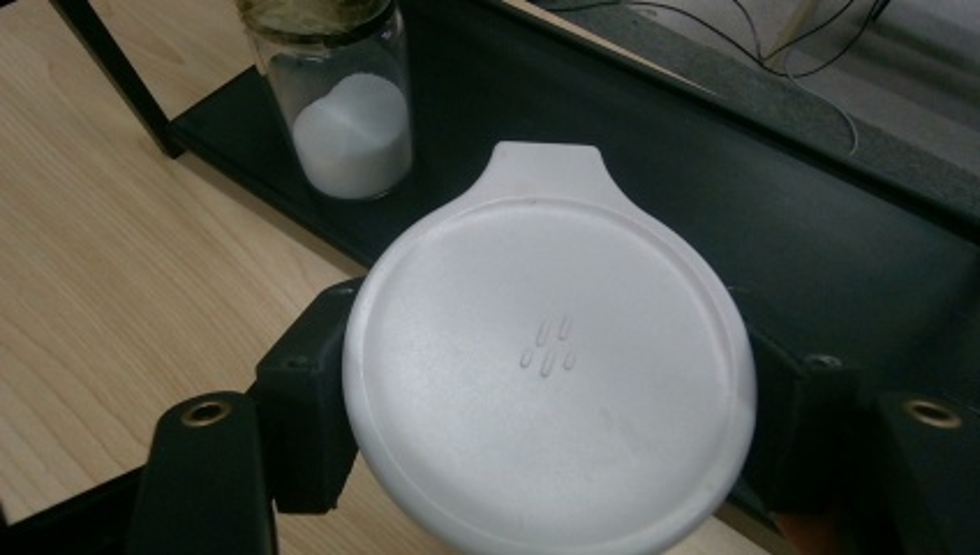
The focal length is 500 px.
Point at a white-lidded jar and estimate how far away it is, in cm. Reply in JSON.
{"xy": [329, 42], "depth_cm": 16.7}
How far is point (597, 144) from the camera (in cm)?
27.3
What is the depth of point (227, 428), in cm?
6.3
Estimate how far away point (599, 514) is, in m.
0.066
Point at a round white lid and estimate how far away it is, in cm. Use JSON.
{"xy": [548, 375], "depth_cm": 7.5}
